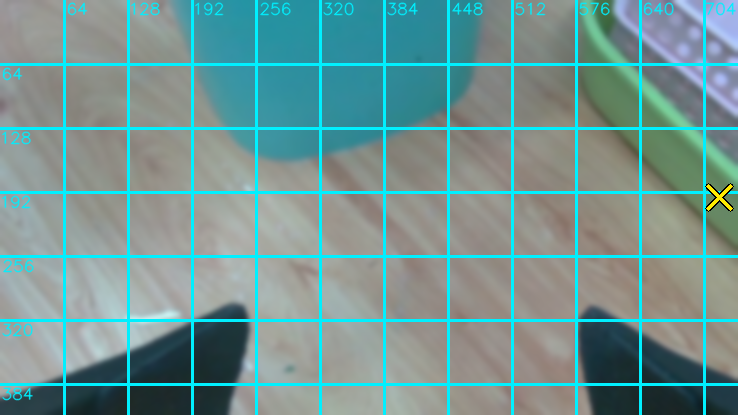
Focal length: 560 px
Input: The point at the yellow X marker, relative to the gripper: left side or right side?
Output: right
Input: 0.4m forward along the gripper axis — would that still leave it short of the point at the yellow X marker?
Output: no
